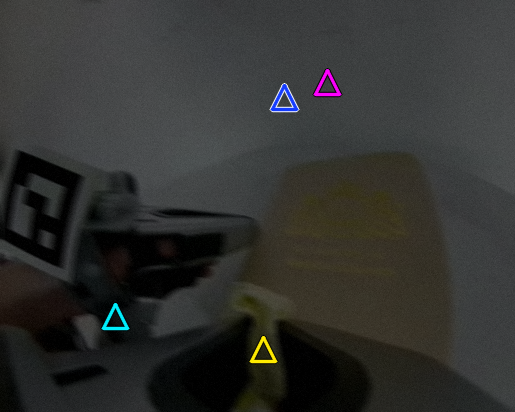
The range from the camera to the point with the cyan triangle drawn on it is 9.1 centimeters.
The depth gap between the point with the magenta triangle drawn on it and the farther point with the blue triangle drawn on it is 4.5 centimeters.
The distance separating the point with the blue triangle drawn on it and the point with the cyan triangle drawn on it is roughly 39.5 centimeters.
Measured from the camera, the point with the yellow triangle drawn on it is 7.8 centimeters away.
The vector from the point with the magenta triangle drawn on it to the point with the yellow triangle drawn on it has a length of 37.9 centimeters.
